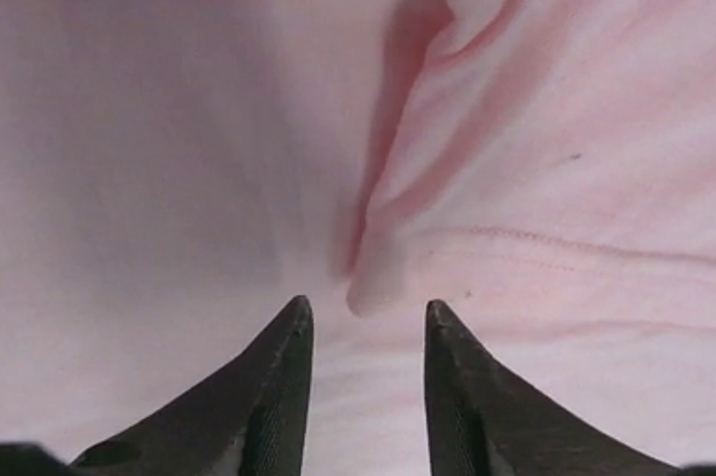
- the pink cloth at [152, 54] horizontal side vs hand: left
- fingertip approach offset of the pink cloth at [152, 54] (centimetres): 1.4
